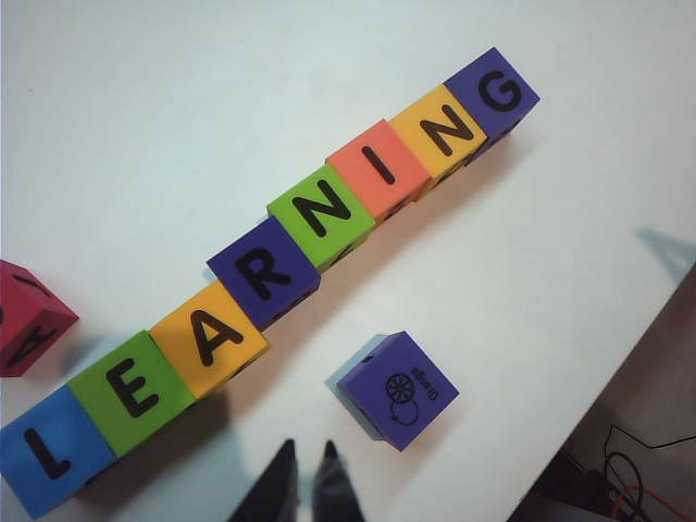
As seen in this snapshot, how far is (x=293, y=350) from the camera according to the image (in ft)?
1.13

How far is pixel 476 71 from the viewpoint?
34.7 centimetres

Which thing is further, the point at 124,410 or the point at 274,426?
the point at 274,426

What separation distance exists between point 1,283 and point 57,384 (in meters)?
0.08

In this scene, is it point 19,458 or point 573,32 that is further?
point 573,32

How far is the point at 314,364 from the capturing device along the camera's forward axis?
1.128 ft

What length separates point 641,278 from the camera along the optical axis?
0.39m

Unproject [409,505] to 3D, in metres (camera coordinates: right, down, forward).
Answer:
(0.035, 0.163, 0.333)

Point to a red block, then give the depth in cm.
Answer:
(27, 315), 27.9 cm

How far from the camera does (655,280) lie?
38.9cm

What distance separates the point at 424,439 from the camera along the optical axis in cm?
34.3

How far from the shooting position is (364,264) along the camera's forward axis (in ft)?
1.19

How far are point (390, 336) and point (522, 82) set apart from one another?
20.2 centimetres

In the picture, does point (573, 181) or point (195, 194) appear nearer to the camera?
point (195, 194)

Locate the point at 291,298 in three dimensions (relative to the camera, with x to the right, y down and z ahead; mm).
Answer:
(-40, 22, 299)

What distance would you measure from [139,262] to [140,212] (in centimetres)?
3.6

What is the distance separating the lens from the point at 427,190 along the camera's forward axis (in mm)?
364

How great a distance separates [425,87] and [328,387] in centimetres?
24.5
